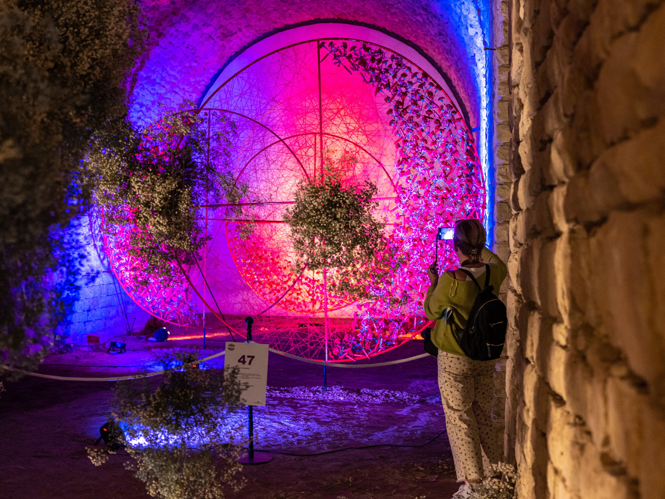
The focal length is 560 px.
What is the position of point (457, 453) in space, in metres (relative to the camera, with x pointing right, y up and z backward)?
(0.70, -1.14, -3.15)

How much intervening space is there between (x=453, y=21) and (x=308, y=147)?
209 cm

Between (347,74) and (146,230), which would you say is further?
(347,74)

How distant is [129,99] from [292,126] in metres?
4.00

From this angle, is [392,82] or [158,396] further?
[392,82]

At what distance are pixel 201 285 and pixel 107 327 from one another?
161cm

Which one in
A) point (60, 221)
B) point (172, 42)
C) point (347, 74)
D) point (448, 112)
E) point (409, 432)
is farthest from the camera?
point (347, 74)

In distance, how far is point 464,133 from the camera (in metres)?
5.23

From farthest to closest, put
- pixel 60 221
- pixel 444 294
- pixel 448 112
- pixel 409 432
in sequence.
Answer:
pixel 448 112 → pixel 409 432 → pixel 444 294 → pixel 60 221

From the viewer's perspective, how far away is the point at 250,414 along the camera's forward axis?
3.74 m

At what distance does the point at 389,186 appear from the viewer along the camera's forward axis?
9.67 m

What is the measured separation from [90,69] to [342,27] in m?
5.31

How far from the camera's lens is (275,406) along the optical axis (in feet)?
17.4

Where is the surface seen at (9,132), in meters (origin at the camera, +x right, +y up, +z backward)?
(-1.08, 0.39, -1.85)

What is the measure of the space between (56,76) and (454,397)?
8.23 ft

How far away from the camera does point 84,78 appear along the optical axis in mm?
2375

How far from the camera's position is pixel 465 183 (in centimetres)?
518

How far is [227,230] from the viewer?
255 inches

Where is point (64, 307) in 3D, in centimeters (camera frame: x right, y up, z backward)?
(-109, -23, -226)

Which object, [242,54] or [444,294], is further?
[242,54]

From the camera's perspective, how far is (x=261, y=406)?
4.93 m

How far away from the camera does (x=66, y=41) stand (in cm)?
229

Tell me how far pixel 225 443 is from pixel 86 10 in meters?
2.10
